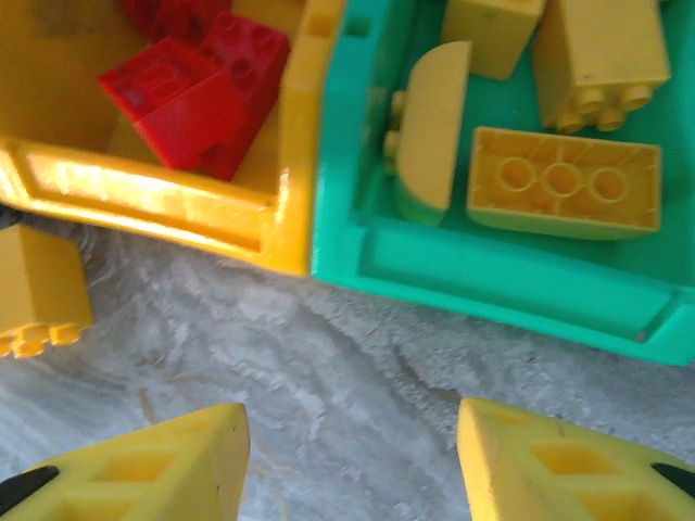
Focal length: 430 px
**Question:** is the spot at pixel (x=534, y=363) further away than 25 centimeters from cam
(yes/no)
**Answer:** No.

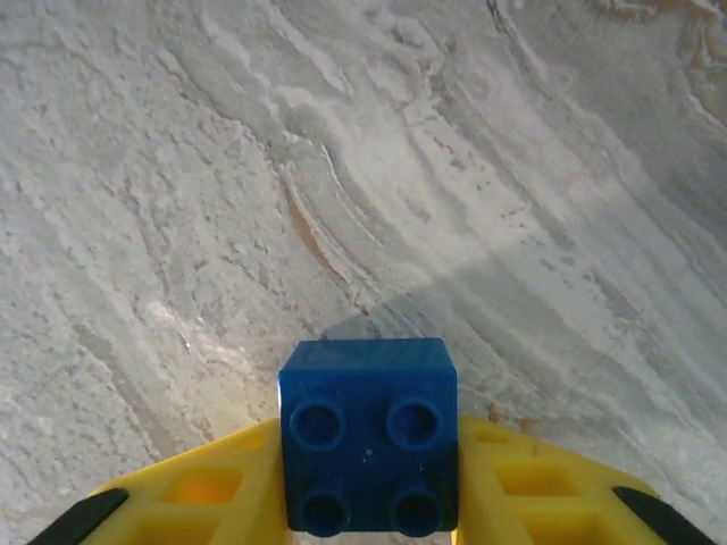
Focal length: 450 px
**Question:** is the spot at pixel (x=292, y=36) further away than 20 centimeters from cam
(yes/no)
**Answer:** No.

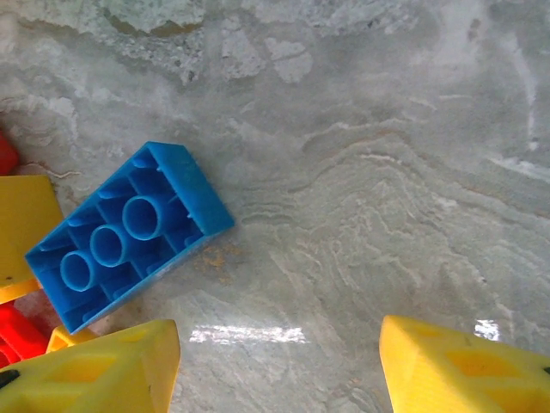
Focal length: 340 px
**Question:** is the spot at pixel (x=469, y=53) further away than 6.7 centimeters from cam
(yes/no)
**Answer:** Yes.

